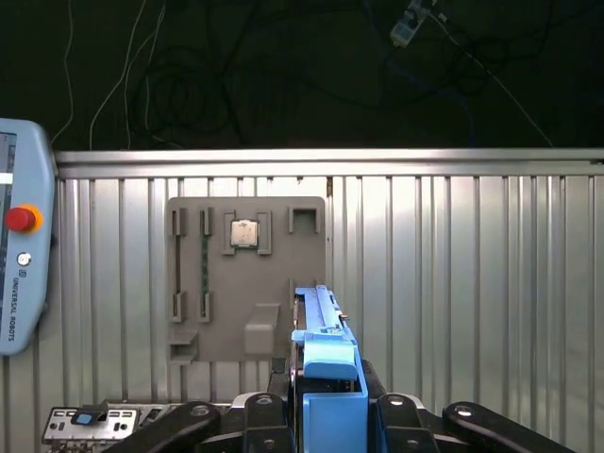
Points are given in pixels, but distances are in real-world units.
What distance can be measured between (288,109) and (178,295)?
1.017 metres

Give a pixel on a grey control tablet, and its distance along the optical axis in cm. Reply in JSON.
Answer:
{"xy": [19, 274], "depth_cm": 46.2}

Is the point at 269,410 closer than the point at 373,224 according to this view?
Yes

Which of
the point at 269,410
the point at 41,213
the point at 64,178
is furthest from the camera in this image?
the point at 64,178

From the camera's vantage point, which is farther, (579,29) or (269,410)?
(579,29)

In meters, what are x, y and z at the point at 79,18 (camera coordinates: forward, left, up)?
(1.335, 0.804, 0.771)

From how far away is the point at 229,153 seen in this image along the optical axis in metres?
0.500

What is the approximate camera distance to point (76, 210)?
0.498m

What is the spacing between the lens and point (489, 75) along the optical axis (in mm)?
1348

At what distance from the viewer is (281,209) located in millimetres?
493

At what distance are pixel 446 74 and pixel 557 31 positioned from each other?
0.435 meters

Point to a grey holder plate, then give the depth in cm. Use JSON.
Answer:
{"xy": [247, 284], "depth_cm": 49.3}

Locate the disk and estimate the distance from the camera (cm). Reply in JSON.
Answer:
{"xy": [321, 326], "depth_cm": 16.0}

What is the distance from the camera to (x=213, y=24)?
52.36 inches

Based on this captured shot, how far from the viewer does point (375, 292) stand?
0.506 m

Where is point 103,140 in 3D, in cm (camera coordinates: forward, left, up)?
(133.7, 71.7, 33.0)

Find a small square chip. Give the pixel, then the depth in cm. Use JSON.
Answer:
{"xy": [243, 233], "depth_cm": 48.1}

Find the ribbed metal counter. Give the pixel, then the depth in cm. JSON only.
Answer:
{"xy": [472, 284], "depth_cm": 50.8}

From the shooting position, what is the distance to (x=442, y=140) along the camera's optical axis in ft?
4.450

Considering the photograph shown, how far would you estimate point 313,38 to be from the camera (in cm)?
133.3

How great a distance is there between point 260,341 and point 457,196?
32.9 centimetres

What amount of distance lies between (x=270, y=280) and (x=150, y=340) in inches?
7.19

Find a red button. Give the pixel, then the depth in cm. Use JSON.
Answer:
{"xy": [19, 220], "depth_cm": 44.2}
